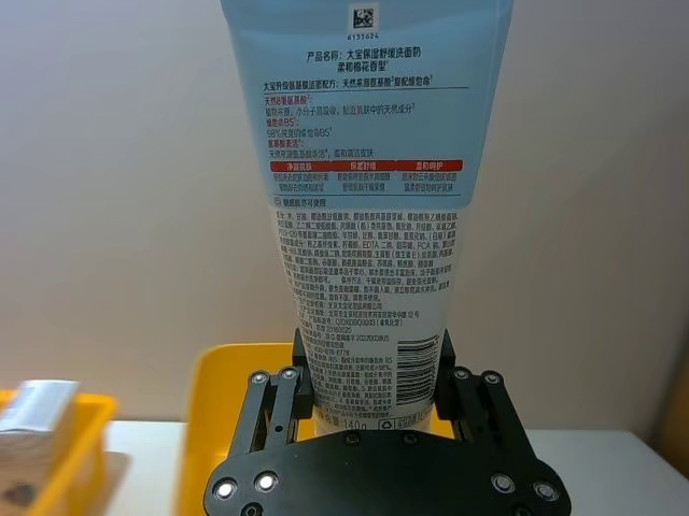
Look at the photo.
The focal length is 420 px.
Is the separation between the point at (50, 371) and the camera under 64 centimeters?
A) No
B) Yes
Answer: B
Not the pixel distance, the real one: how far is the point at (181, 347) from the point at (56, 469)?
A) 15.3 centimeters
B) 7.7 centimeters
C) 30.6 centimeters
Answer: A
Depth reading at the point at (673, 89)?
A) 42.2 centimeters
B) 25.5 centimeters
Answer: A
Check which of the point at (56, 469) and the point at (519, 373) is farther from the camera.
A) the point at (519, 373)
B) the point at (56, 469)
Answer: A
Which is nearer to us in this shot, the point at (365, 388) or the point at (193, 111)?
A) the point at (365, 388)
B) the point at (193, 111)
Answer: A
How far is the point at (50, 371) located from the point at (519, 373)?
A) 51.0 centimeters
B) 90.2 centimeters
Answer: A
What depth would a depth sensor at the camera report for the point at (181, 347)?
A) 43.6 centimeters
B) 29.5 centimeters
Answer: A
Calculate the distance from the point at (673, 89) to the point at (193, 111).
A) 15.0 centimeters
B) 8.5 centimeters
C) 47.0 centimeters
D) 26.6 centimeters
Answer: C
